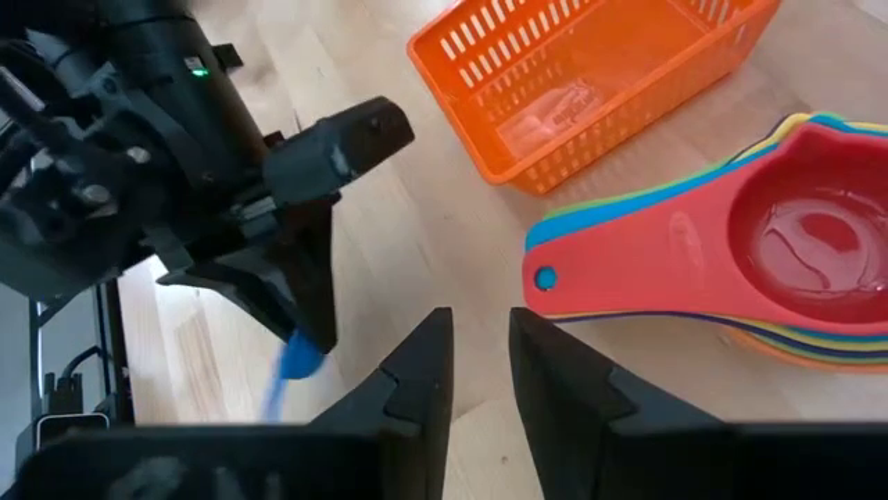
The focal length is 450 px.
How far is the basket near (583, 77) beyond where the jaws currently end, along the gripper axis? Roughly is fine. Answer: 7 in
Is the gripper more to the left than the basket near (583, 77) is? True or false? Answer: true
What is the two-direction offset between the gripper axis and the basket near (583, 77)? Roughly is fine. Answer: 3 in right, 2 in up
